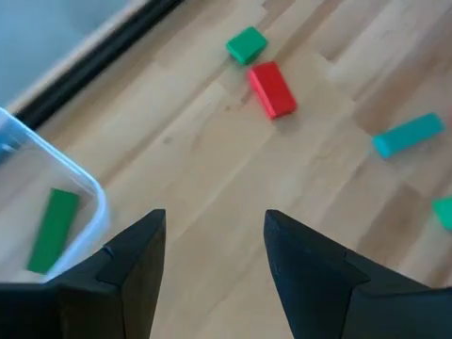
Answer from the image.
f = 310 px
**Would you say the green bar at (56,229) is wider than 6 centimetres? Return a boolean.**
false

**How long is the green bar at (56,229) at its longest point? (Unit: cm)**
7.7 centimetres

